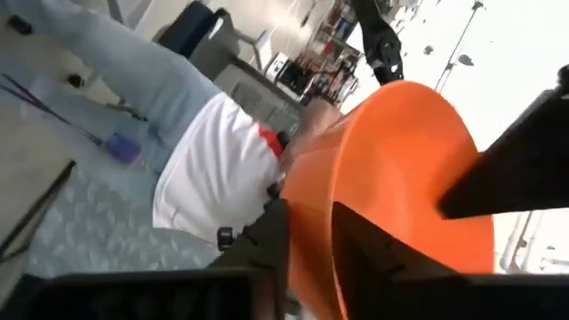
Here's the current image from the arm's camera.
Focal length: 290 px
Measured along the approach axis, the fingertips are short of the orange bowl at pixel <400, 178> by 5.9 centimetres.
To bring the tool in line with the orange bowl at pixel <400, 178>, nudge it right.
